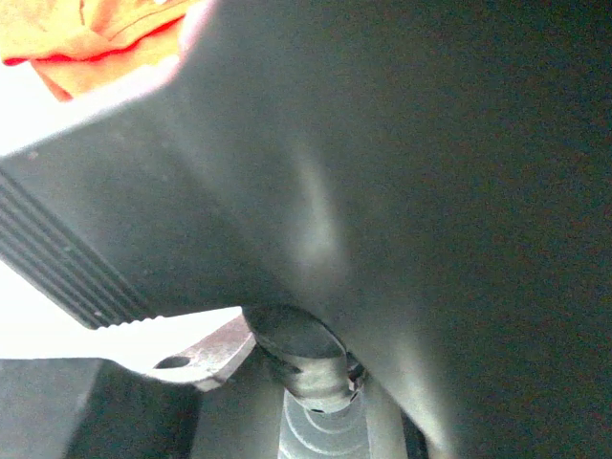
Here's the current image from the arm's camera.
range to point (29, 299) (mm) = 283
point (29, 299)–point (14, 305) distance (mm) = 9
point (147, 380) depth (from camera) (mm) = 34
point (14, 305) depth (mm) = 282
